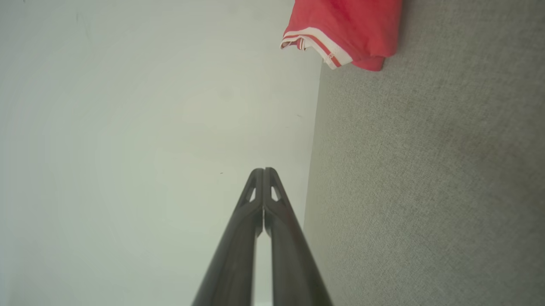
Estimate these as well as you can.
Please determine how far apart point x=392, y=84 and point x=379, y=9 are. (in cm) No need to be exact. 6 cm
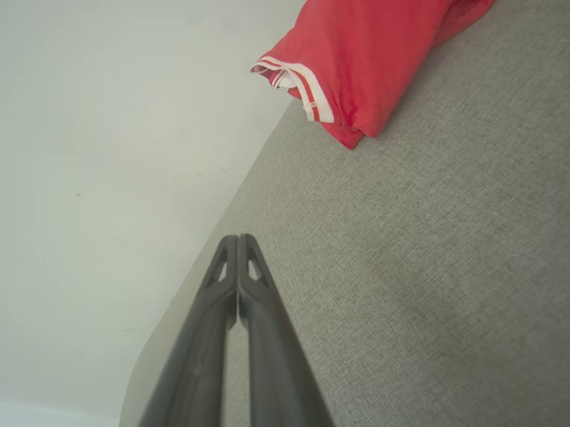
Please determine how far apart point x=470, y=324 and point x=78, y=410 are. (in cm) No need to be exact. 120 cm
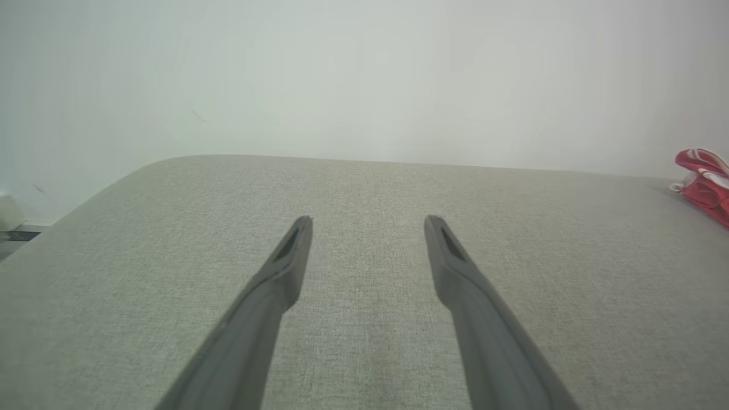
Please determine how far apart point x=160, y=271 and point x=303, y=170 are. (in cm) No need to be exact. 22 cm
